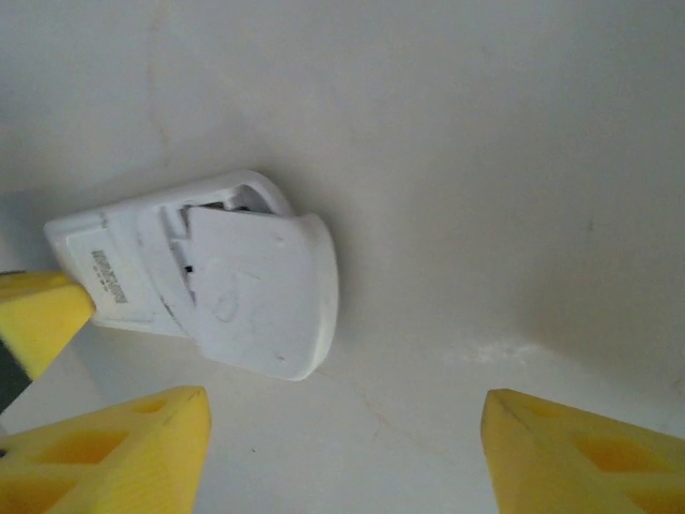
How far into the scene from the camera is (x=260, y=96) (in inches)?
4.54

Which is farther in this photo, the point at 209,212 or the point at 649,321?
the point at 209,212

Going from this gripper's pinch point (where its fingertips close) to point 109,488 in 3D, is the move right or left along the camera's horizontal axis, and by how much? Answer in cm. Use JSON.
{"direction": "left", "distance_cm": 3.3}

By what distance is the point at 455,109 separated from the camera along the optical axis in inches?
3.54

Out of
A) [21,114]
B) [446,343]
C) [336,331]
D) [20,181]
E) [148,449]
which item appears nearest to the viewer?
[148,449]

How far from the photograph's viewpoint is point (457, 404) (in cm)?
12.2

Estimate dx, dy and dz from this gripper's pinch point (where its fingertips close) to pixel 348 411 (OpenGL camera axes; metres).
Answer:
(0.001, -0.021, -0.055)

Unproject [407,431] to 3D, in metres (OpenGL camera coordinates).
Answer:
(0.022, -0.057, -0.137)

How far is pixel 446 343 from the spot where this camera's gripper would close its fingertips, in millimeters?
36

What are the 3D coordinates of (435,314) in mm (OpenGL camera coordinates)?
(25, -15, -113)

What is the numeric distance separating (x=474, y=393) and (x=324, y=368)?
0.052 m

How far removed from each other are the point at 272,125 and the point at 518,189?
0.067m

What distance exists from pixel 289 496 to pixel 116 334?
126 mm

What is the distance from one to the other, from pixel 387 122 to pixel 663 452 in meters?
0.081

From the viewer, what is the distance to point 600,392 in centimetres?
9.7

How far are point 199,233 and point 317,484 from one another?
4.83 inches

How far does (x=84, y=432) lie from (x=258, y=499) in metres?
0.174

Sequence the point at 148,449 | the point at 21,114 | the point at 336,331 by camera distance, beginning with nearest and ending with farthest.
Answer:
the point at 148,449 < the point at 336,331 < the point at 21,114

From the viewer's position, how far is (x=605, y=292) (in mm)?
88

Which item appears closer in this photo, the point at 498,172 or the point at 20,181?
the point at 498,172

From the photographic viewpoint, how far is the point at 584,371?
97 mm

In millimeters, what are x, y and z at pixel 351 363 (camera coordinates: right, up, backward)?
(4, -35, -138)

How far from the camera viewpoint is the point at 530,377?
10.6 cm

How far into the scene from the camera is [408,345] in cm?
12.3

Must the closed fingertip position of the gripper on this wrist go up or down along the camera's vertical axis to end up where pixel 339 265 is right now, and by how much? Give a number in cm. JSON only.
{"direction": "up", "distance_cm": 3.1}

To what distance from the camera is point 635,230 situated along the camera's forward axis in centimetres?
8.1
